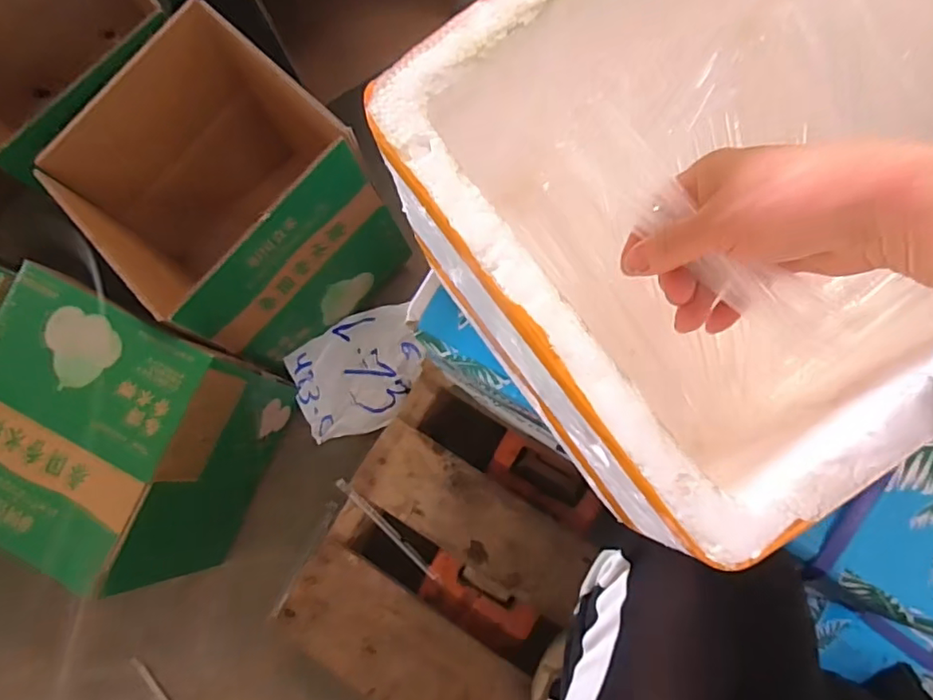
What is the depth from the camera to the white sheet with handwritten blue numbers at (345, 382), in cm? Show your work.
Edges: (295, 395), (422, 354)
Physical span parallel to the image plane ≈ 19.8 cm
Span in pixels = √((422 − 295)² + (395 − 354)²) = 133 px
Focal length ≈ 570 px
Depth = focal length × physical span / span in pixels = 570 × 19.8 / 133 = 84.9 cm
